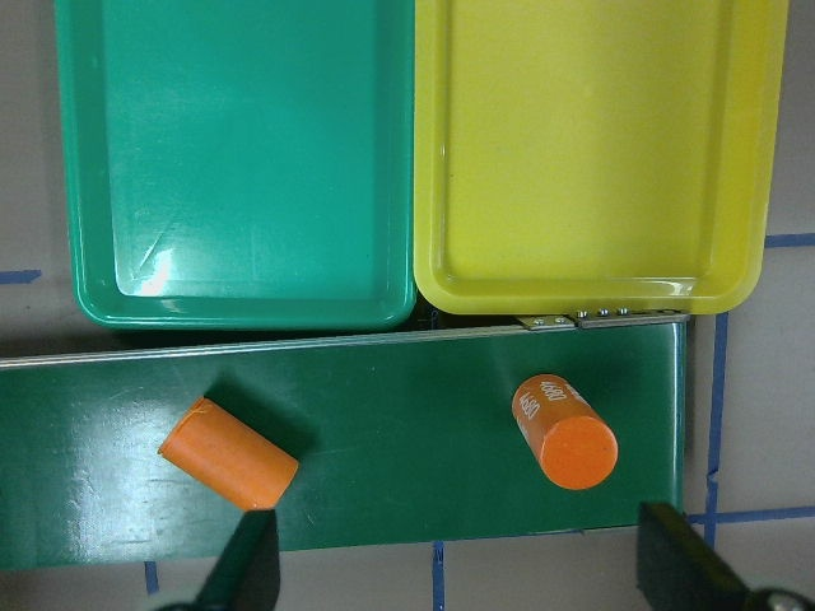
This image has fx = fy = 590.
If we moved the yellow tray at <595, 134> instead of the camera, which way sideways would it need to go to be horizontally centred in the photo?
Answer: left
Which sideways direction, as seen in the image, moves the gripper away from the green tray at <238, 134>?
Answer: right
